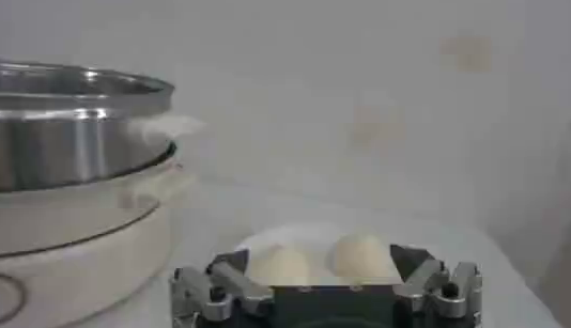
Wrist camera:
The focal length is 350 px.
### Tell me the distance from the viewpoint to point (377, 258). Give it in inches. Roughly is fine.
18 in.

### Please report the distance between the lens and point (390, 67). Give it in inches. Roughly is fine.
25 in, roughly.

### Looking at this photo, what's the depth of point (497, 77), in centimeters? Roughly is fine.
About 60 cm.

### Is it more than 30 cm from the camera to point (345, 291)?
no

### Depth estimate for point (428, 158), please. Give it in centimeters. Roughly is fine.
66 cm.

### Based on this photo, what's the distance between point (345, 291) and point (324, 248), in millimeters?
Estimated: 416 mm.

